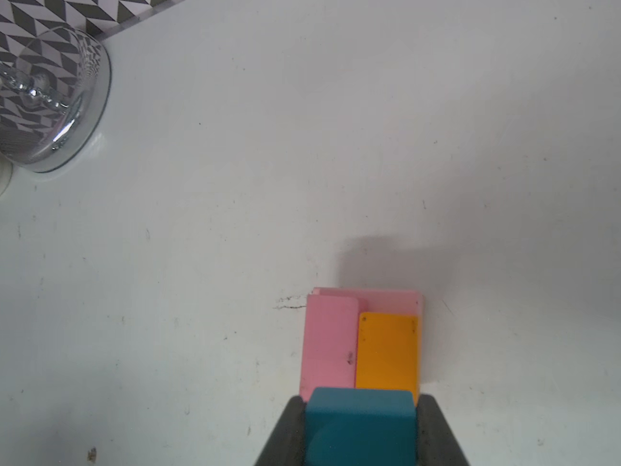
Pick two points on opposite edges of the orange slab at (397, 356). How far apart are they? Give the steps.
Actual size ≈ 2.8 cm
Edges: (357, 354), (419, 358)
Size in the image = √((419 - 357)² + (358 - 354)²) = 62 px
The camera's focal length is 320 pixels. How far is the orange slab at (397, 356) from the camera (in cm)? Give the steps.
Distance from the camera = focal length · actual size / size in the image = 320 · 2.8 / 62 = 14.5 cm
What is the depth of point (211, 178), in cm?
25.0
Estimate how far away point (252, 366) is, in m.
0.21
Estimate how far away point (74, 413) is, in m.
0.25
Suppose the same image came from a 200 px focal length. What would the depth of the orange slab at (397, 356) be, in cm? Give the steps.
Distance from the camera = focal length · actual size / size in the image = 200 · 2.8 / 62 = 9.0 cm
